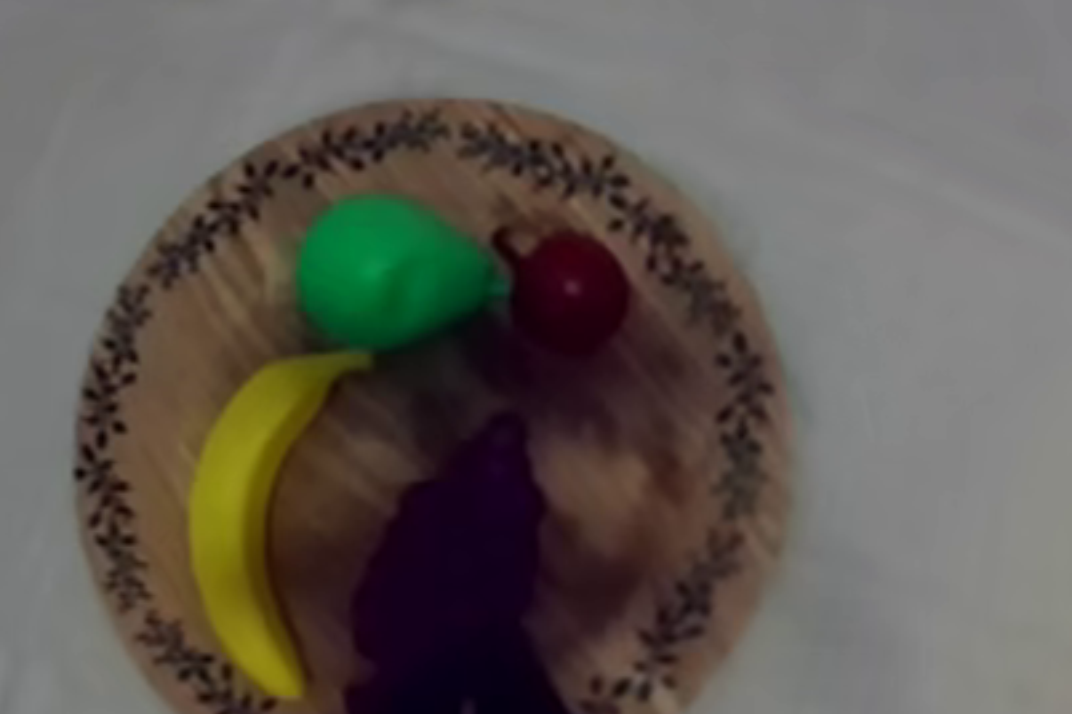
- If a tracker's offset is estimated x minus true x (rightward positive), and it put the estimate on the small red fruit near (x=566, y=294) when the truth was the banana, is the offset positive or negative?
- positive
- Would moving the banana a bit to the left, as the camera sees it, bring it sideways closer to the small red fruit near (x=566, y=294)?
- no
